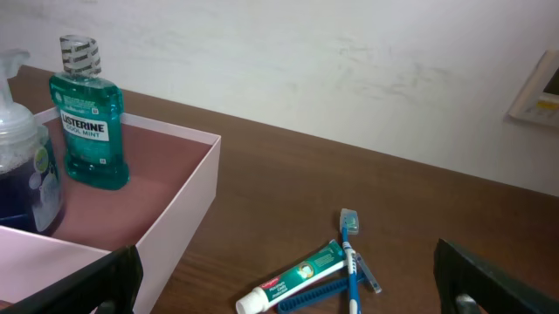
With pixel x growing to the right, is the mouthwash's x-coordinate larger or smaller than the gripper's in the camera image?
1: smaller
2: larger
1
If the camera wanted to lean toward the mouthwash, which way would it lean, left or right?
1: left
2: right
1
